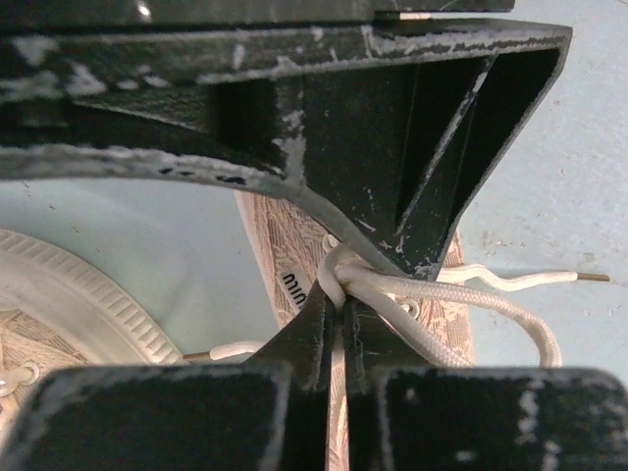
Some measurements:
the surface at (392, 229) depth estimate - 0.102 m
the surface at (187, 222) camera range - 0.217 m
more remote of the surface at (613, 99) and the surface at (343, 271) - the surface at (613, 99)
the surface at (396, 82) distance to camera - 0.082 m
